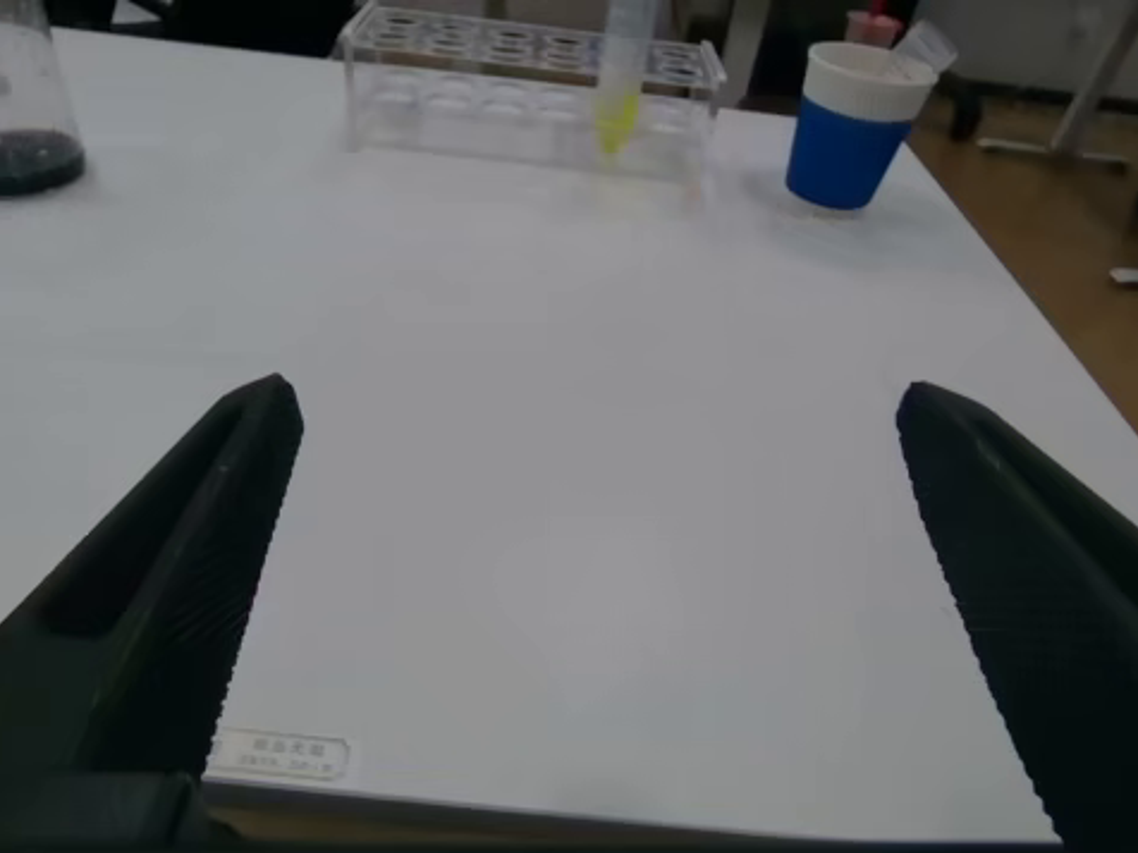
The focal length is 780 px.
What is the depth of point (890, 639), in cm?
27.3
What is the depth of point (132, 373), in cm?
33.4
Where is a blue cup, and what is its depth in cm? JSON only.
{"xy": [869, 87], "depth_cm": 44.8}
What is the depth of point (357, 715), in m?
0.23
